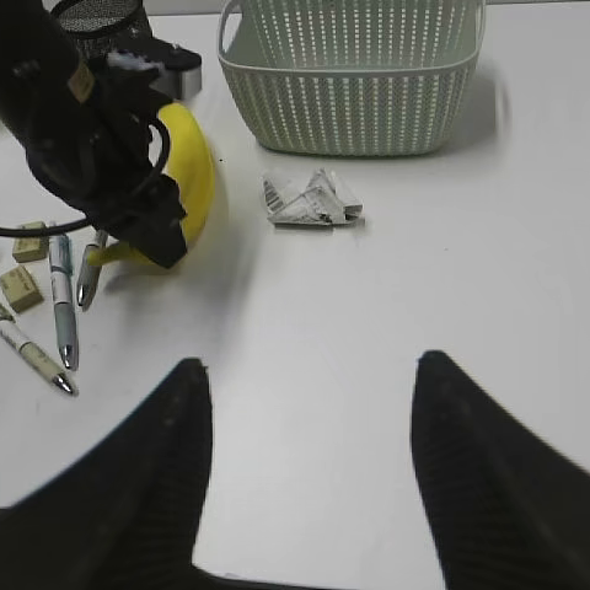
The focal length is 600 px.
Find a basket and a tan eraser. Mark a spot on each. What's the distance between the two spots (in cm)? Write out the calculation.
Basket: pixel (331, 76), depth ≈ 44.1 cm
Tan eraser: pixel (19, 288), depth ≈ 44.3 cm
Offset in the image plane ≈ 27.5 cm
Depth offset = 44.3 − 44.1 = 0.2 cm
Distance = √(offset in the image plane² + depth offset²) = √(27.5² + 0.2²) = 27.5 cm
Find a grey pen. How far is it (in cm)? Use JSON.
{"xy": [60, 263], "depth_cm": 45.6}
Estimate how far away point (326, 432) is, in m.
0.360
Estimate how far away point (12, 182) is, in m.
0.536
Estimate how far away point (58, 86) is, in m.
0.300
